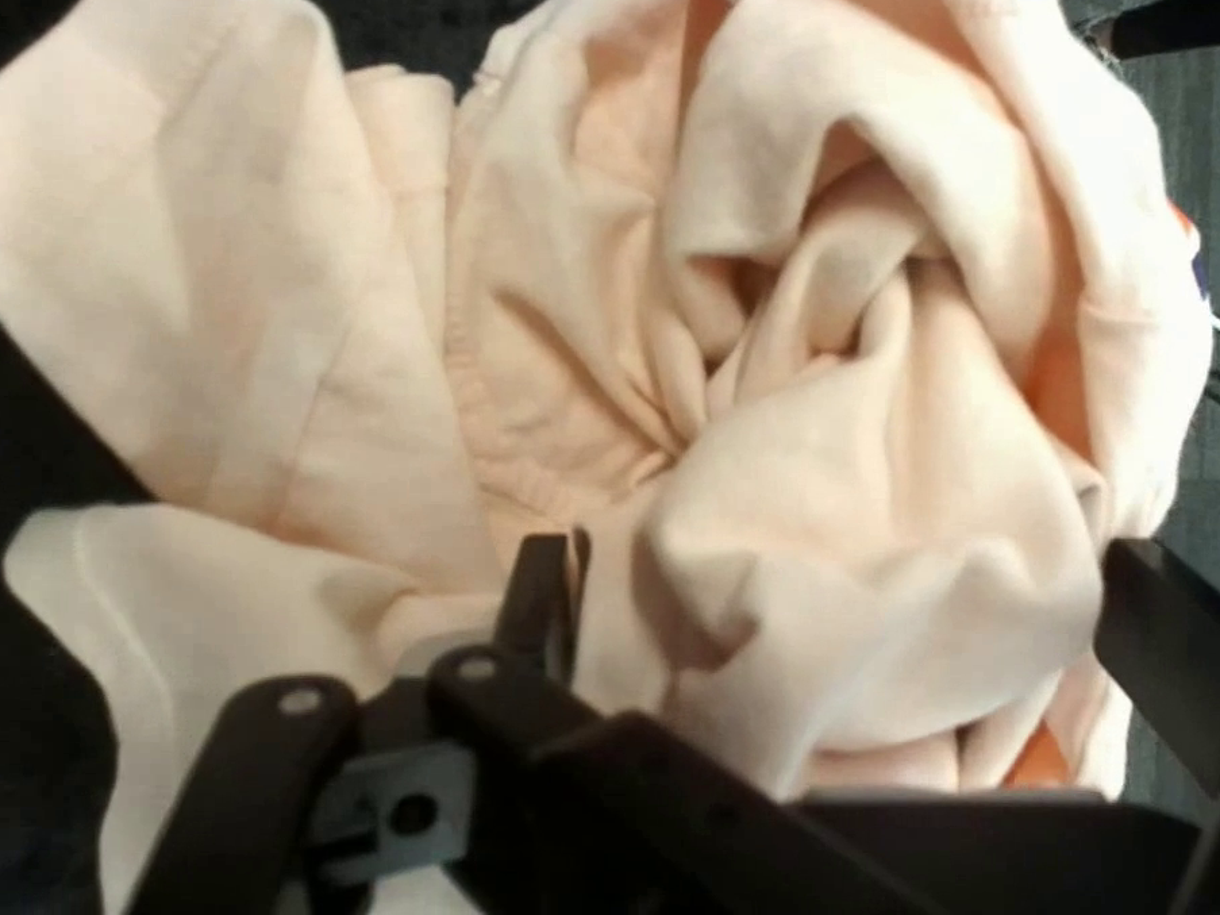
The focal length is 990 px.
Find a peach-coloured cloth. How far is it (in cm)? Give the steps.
Pixel: (734, 302)
Opposite edges: (95, 429), (1201, 300)
Size in pixels = sqrt((1201 - 95)^2 + (429 - 300)^2) = 1113 px
True size ≈ 17.5 cm
Distance = focal length * true size / size in pixels = 990 * 17.5 / 1113 = 15.6 cm
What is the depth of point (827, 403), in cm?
14.4
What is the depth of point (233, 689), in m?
0.14
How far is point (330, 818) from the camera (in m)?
0.10
